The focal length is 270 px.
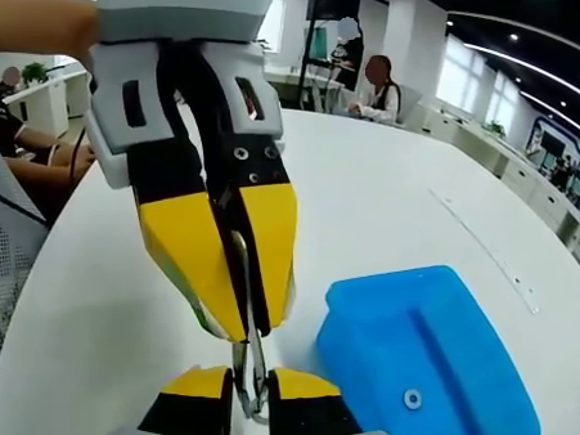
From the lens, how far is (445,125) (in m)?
2.70

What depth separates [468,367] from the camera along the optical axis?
0.502ft

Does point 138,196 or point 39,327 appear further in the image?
point 39,327

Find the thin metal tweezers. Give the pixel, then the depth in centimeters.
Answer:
(247, 317), 8.1 centimeters

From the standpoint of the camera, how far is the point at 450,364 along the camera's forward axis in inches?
6.64

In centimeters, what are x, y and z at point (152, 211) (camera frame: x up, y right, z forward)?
(0.2, -3.8, 7.0)

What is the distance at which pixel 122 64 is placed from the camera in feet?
0.27

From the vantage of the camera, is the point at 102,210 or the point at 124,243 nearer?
the point at 124,243

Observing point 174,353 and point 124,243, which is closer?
point 174,353

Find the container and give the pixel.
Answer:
(354, 332)

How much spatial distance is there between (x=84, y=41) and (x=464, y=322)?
300mm

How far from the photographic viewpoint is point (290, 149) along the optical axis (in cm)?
47.8

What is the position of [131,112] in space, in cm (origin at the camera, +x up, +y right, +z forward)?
(3.9, -5.4, 7.9)

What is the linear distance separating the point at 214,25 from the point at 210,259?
0.10 metres

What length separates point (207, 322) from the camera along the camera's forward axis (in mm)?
75

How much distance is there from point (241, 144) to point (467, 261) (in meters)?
0.34

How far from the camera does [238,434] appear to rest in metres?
0.11

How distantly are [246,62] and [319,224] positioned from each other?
21.0 centimetres

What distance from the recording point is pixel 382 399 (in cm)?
10.4
